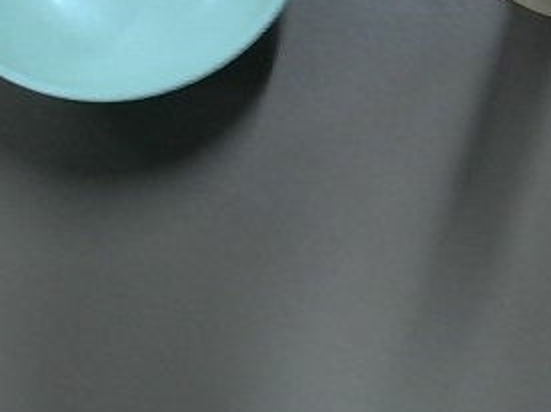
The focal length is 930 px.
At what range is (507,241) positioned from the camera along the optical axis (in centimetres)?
34.1

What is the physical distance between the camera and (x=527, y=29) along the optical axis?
34.3 cm

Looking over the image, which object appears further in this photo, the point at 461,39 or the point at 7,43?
the point at 461,39

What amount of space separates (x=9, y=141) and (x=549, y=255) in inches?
8.05

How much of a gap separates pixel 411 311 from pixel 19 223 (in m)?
0.149

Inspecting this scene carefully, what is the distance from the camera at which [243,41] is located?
28.7 cm

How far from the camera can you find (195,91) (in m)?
0.344

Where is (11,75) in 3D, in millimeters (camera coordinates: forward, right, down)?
(291, -83, -41)

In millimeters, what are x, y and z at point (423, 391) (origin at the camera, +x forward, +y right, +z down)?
(340, 55, 68)

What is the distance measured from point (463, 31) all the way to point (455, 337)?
11.3 cm

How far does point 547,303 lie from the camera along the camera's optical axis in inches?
13.39

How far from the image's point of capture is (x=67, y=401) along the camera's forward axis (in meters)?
0.342

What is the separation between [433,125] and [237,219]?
80 mm

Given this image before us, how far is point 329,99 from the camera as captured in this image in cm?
34.4

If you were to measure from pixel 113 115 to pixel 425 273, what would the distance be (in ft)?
0.426

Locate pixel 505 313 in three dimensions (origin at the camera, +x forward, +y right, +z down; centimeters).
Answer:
(34.0, 8.5, 4.0)

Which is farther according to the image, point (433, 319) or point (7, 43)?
point (433, 319)

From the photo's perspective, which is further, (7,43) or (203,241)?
(203,241)

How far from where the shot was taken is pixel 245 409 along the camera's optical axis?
1.119ft

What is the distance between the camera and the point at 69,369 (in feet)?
1.123

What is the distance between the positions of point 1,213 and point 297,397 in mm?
130
